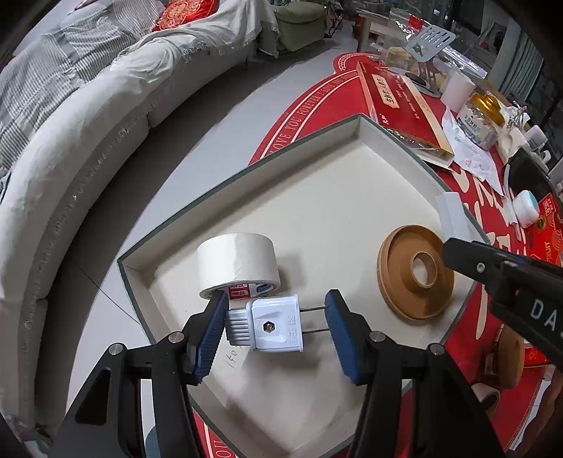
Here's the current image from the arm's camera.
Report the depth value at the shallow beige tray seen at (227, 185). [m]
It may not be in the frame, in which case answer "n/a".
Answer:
It's roughly 0.164 metres from the lens.
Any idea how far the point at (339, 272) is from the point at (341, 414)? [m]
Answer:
I get 0.115 metres.
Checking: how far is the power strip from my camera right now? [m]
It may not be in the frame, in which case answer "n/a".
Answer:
n/a
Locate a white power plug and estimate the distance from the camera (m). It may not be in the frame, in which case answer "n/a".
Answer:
(269, 323), 0.105 metres
